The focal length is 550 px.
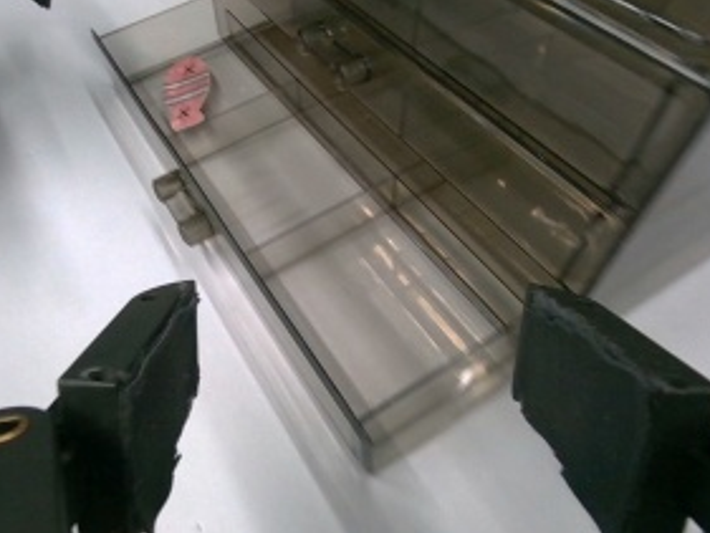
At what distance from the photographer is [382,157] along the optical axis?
0.698ft

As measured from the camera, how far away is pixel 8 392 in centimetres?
17.2

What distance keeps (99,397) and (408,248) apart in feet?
0.510

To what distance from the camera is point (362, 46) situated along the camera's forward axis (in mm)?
186

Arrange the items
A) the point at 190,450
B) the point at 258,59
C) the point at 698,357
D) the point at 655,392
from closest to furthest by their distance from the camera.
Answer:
the point at 655,392 → the point at 190,450 → the point at 698,357 → the point at 258,59

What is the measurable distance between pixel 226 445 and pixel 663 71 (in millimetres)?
144

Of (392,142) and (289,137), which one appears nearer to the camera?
(392,142)

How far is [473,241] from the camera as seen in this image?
186 millimetres

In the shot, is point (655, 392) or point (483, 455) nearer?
point (655, 392)

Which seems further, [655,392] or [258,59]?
[258,59]

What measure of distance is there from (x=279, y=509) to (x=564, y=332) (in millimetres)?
104

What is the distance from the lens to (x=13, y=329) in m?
0.186

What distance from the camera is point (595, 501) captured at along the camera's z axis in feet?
0.259

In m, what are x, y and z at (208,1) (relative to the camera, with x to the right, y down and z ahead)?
(-0.072, -0.130, 0.264)

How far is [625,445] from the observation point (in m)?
0.073

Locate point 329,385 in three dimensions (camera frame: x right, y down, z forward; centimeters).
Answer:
(-0.7, 3.1, 14.4)

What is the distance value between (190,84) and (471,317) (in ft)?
0.576

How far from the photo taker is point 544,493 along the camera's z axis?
0.159 metres

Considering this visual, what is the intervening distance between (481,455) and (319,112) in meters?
0.157

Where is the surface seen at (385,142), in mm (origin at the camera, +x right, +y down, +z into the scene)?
(11, -45, 204)

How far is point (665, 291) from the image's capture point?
0.201 meters

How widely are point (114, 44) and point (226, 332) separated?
0.160 m

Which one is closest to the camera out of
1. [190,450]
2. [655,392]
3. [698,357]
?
[655,392]
